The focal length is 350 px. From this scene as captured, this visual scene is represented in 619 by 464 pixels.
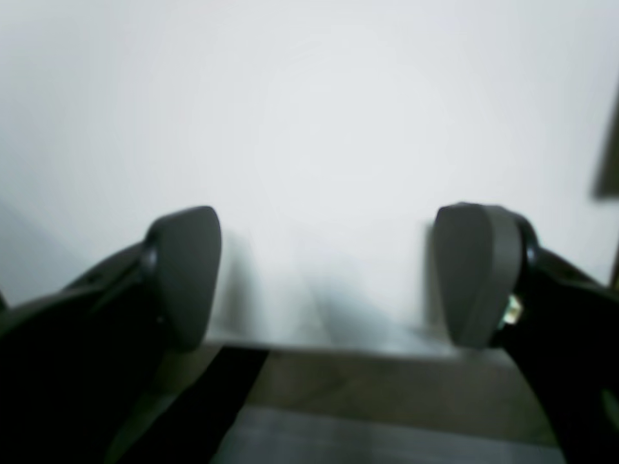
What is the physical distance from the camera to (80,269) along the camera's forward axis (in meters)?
0.198

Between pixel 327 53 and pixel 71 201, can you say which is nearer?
pixel 327 53

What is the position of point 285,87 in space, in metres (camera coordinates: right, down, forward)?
(-0.008, -0.048, 0.118)

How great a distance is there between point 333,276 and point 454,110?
81mm

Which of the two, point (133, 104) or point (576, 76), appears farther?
point (133, 104)

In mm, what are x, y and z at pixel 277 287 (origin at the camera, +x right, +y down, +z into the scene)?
(-14, 26, 164)

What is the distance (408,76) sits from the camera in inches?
4.11

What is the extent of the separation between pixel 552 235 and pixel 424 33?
79 mm

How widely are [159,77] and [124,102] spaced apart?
20 mm

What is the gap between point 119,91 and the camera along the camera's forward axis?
13.9 cm

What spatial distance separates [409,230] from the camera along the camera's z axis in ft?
0.425

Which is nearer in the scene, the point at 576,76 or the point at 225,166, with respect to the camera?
the point at 576,76

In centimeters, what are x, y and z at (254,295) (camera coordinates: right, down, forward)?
(-2.6, 3.1, 17.1)

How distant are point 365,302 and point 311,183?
0.059 m

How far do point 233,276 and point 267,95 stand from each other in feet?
0.279

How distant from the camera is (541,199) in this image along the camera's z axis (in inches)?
4.37

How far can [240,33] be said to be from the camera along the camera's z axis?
4.51 inches

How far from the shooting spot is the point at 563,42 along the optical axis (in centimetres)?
9.1

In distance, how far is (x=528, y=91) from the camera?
0.325 ft

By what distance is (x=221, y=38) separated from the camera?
0.117 m

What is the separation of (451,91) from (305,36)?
4.8 cm
